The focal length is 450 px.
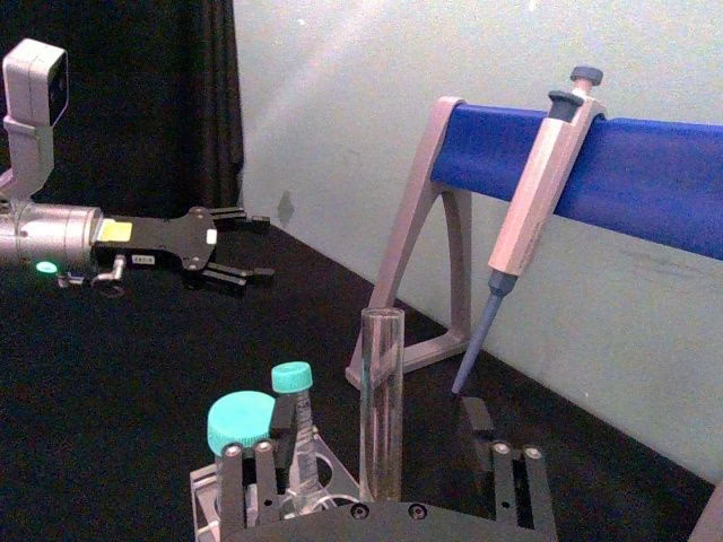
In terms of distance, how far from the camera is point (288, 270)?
0.710 meters

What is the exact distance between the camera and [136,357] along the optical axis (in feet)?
1.517

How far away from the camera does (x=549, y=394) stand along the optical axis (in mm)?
452

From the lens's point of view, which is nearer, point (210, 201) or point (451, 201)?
point (451, 201)

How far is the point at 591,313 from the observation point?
41.9 cm

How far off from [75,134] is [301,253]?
19.93 inches

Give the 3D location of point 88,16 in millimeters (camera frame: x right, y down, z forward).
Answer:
(-493, -466, 804)

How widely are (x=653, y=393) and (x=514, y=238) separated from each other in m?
0.225

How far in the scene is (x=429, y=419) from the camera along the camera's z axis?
1.343 ft

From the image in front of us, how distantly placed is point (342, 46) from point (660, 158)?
0.520 m

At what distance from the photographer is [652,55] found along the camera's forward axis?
0.345 m

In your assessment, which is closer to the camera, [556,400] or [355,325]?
[556,400]

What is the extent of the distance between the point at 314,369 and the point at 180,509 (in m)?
0.191

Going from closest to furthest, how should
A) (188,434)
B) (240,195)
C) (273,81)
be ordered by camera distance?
(188,434)
(273,81)
(240,195)

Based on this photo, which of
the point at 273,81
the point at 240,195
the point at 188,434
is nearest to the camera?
the point at 188,434

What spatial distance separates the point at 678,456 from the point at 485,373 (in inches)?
7.02

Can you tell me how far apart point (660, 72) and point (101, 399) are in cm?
54.4

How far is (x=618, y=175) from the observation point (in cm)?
27.1

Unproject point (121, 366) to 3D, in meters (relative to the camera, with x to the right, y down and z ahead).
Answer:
(-0.240, 0.096, 0.446)

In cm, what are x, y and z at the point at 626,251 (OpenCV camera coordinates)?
(23.3, -1.8, 38.5)

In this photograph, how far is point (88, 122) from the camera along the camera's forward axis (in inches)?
33.67

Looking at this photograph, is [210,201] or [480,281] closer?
[480,281]

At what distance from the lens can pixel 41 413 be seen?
1.236 feet
